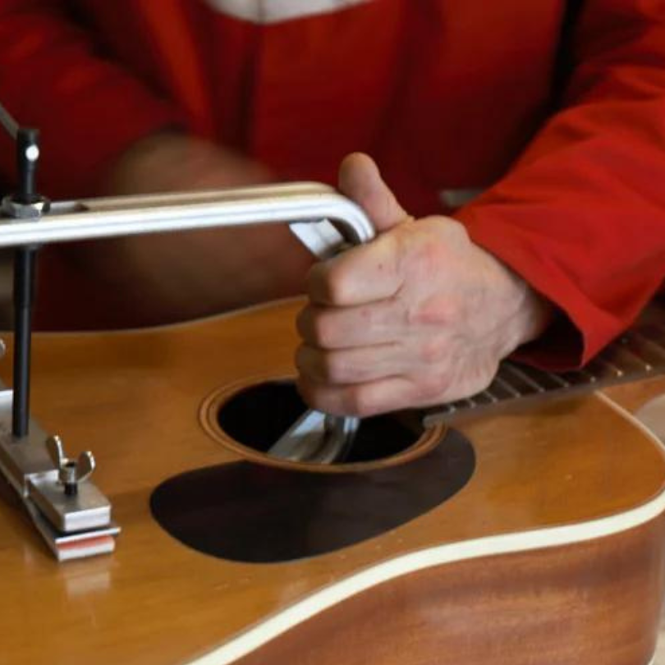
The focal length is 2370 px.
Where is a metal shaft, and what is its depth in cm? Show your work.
Location: (23, 337)
Edge pixels: (20, 436), (25, 246)
Span in pixels = √((25 - 20)² + (436 - 246)²) = 190 px
Real span ≈ 8.3 cm
Depth = focal length · real span / span in pixels = 2370 · 8.3 / 190 = 103.5 cm
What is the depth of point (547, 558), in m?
1.035
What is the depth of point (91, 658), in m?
0.920
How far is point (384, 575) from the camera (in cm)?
99.5
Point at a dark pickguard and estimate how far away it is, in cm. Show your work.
Location: (305, 503)
Edge pixels: (158, 522), (470, 477)
Span in pixels = √((470 - 158)² + (522 - 477)²) = 315 px
Real span ≈ 13.8 cm
Depth = focal length · real span / span in pixels = 2370 · 13.8 / 315 = 103.8 cm
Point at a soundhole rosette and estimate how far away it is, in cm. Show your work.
Location: (285, 405)
Edge pixels: (199, 410), (433, 446)
Span in pixels = √((433 - 199)² + (446 - 410)²) = 237 px
Real span ≈ 11.6 cm
Depth = focal length · real span / span in pixels = 2370 · 11.6 / 237 = 116.0 cm
